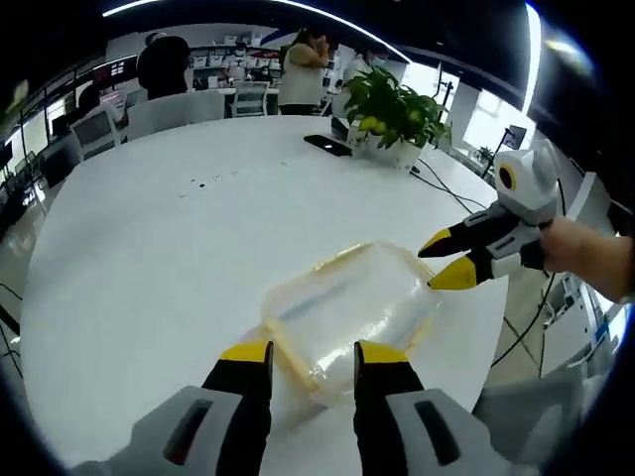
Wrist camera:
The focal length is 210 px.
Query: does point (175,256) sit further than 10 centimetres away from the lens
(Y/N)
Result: Y.
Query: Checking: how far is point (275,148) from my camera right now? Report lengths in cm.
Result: 55.3 centimetres.
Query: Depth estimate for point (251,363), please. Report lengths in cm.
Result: 8.1 centimetres.
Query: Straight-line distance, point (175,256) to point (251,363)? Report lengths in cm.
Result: 22.8 centimetres.
